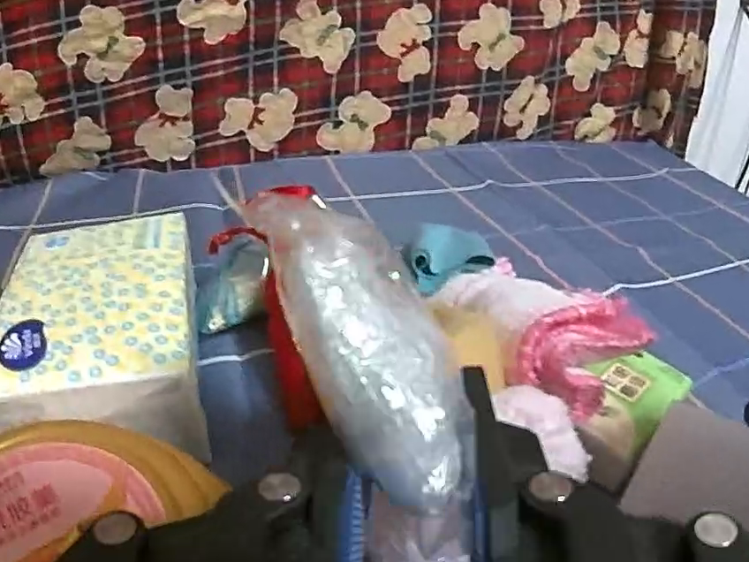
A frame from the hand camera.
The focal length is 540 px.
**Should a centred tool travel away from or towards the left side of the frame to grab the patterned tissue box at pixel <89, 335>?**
towards

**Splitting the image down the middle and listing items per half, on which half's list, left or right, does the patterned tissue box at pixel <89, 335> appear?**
left

